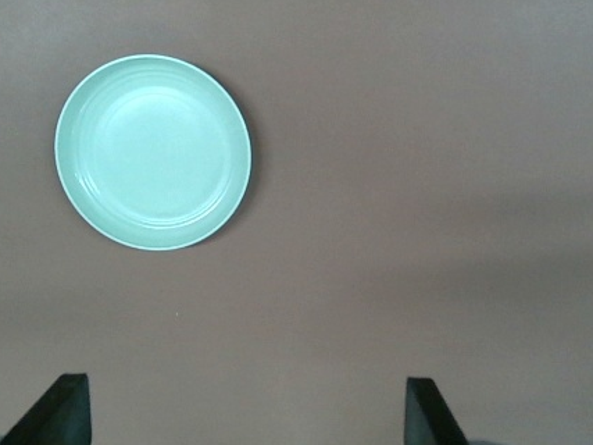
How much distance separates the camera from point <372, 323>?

611 millimeters

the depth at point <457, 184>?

569 millimeters

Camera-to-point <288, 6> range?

523 millimeters

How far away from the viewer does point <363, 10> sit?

524 millimeters

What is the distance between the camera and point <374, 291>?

600 millimeters

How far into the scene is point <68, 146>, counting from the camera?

540 millimeters

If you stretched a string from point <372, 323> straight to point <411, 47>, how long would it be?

300 millimeters

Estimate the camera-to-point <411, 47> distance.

533 millimeters

